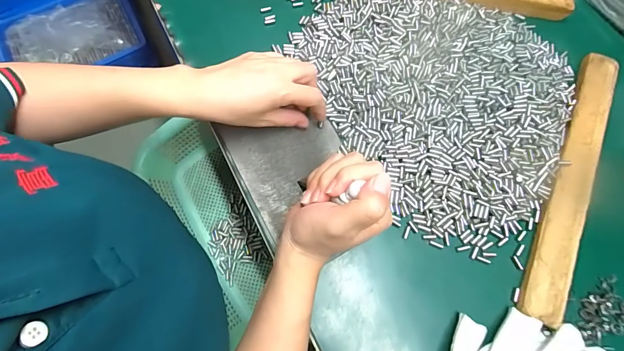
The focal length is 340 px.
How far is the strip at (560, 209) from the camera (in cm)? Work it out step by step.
Opposite edges: (599, 55), (537, 320)
Actual span: about 28.4 cm
Span in pixels = sqrt((599 - 537)^2 + (320 - 55)^2) = 272 px
Depth = focal length * actual span / span in pixels = 340 * 28.4 / 272 = 35.5 cm
